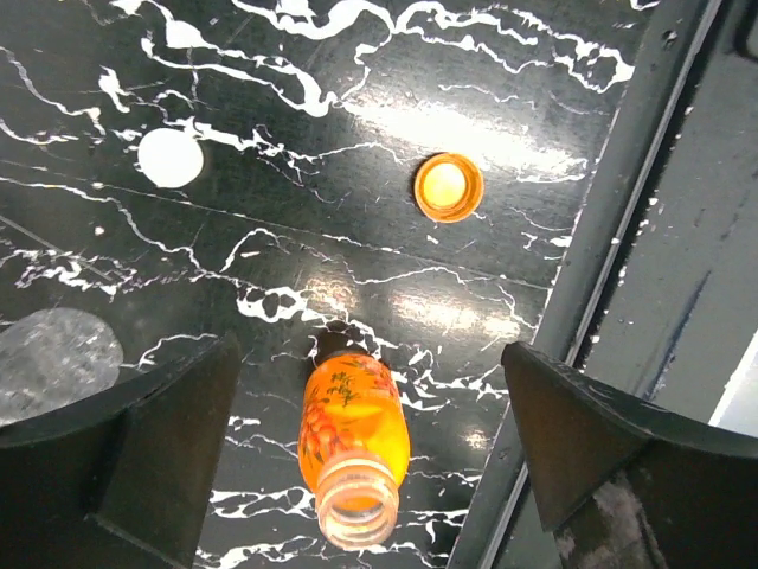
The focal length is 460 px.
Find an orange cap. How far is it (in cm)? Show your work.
Pixel: (448, 186)
Edge pixels: (448, 153), (448, 222)
Size in pixels = 222 - 153 = 69 px
Physical size ≈ 4.1 cm
Depth = focal length * physical size / size in pixels = 460 * 4.1 / 69 = 27.3 cm
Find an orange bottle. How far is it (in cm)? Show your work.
Pixel: (353, 445)
Edge pixels: (299, 441), (409, 441)
Size in pixels = 409 - 299 = 110 px
Physical size ≈ 6.0 cm
Depth = focal length * physical size / size in pixels = 460 * 6.0 / 110 = 25.1 cm
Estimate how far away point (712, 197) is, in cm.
30.0
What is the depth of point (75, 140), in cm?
25.7
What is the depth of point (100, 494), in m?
0.078
